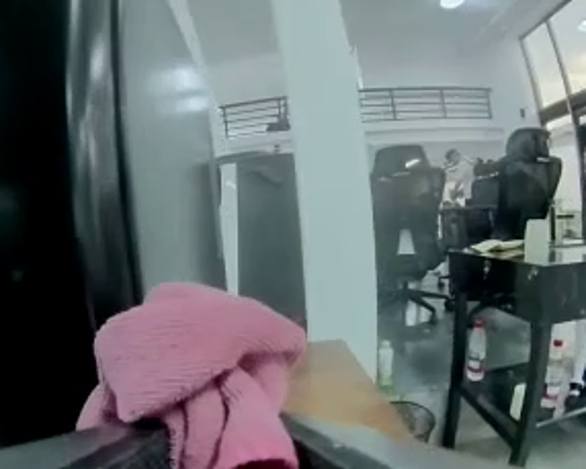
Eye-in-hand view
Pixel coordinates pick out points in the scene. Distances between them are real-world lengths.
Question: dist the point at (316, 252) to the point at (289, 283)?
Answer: About 46.8 cm

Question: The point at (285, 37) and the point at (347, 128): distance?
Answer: About 36.0 cm

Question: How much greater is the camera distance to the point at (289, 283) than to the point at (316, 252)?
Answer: About 42.9 cm

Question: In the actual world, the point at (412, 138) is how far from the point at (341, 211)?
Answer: About 639.3 cm

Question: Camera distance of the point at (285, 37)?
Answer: About 95.5 cm

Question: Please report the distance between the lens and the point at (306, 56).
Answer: About 95.9 cm

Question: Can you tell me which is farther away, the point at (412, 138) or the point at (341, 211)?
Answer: The point at (412, 138)

